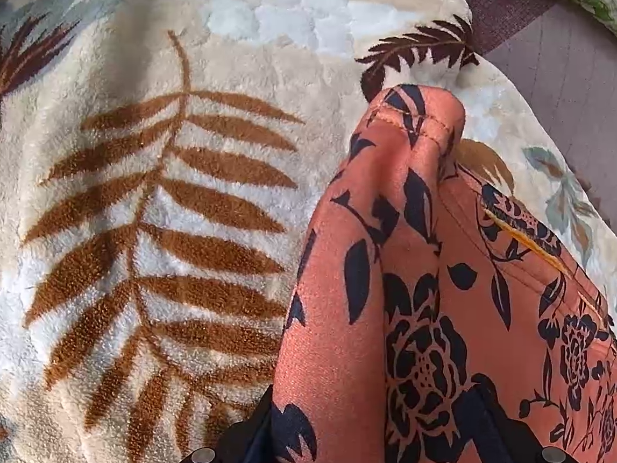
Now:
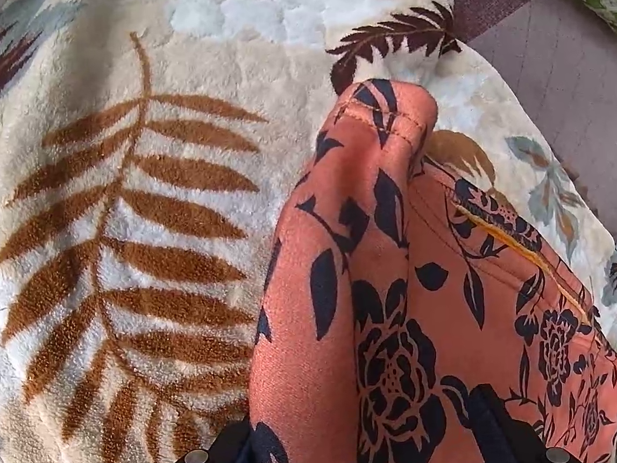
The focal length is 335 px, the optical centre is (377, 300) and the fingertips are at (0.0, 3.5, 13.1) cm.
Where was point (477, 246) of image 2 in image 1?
[503, 250]
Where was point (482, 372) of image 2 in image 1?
[509, 372]
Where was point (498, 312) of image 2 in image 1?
[523, 314]
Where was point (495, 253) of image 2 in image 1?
[519, 257]
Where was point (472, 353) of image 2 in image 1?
[499, 353]
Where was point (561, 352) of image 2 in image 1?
[580, 357]
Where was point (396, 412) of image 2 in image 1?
[429, 407]
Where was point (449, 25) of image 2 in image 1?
[469, 38]
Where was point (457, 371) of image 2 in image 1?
[486, 370]
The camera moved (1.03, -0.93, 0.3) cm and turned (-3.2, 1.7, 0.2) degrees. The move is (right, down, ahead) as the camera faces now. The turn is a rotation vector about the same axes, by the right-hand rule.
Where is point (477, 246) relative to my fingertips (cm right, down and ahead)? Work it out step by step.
Match in image 1: (503, 250)
Lens distortion: too large to triangulate
Estimated depth ≈ 15.8 cm
Right of the camera ≈ 5.0 cm
Down from the camera ≈ -2.6 cm
Offset = (right, down, depth) − fingertips = (5.0, -2.6, 15.8) − (0.0, 3.5, 13.1) = (5.0, -6.1, 2.7) cm
Between the fingers? no
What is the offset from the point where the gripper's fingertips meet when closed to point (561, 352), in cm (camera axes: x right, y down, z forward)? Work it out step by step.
Match in image 1: (580, 357)
Lens distortion: too large to triangulate
Estimated depth ≈ 22.0 cm
Right of the camera ≈ 13.7 cm
Down from the camera ≈ 3.9 cm
Offset = (right, down, depth) − fingertips = (13.7, 3.9, 22.0) − (0.0, 3.5, 13.1) = (13.7, 0.4, 8.9) cm
Between the fingers? no
